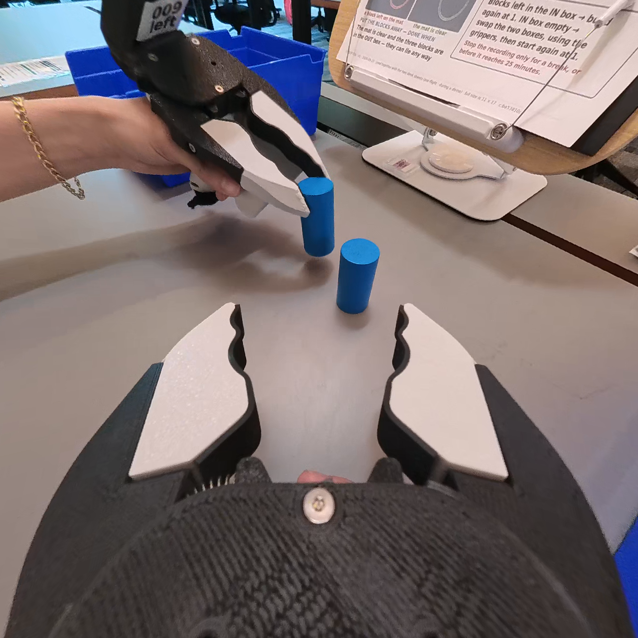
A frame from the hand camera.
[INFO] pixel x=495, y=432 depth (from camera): 2.6 in.
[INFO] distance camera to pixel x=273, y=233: 12.1 in.
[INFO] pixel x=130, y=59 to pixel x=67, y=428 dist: 10.0 in.
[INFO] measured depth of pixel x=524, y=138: 8.8 in.
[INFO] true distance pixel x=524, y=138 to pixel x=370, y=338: 8.3 in.
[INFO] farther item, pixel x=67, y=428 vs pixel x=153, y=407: Pixel x=67, y=428.
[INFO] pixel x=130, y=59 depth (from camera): 7.1 in.
